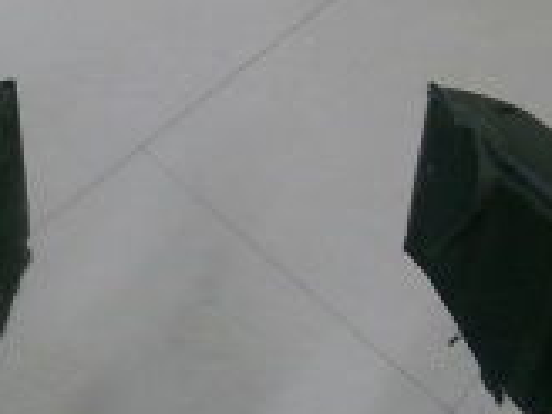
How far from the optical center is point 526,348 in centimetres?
9.1

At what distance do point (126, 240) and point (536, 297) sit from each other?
0.099 metres

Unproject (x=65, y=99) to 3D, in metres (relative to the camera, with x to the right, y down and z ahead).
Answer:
(-0.054, -0.028, 0.183)

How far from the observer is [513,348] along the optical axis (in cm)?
9.4

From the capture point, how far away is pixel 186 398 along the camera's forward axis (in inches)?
5.85

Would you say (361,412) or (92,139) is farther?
(92,139)

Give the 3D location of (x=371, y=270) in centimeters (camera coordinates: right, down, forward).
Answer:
(2.1, 1.5, 17.3)

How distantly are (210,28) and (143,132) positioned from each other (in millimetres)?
42

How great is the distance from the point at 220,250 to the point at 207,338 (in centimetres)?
2.2

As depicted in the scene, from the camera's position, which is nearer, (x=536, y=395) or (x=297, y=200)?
(x=536, y=395)

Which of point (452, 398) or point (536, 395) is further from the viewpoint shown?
point (452, 398)

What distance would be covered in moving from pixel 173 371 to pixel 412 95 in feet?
0.332

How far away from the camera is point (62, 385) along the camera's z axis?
0.145 metres

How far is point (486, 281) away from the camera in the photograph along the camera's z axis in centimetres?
10.0

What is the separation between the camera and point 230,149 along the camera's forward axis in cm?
18.4

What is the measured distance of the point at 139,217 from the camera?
0.169 meters

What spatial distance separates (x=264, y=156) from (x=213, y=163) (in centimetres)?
1.3

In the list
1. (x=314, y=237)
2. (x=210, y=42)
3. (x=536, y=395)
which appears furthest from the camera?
(x=210, y=42)

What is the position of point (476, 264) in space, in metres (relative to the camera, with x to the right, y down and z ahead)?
(0.026, 0.008, 0.101)

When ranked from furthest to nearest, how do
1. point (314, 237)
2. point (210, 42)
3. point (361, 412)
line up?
point (210, 42) → point (314, 237) → point (361, 412)

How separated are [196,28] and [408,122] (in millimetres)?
63

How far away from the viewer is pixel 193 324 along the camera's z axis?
0.517 feet

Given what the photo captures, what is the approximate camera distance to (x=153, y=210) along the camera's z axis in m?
0.170
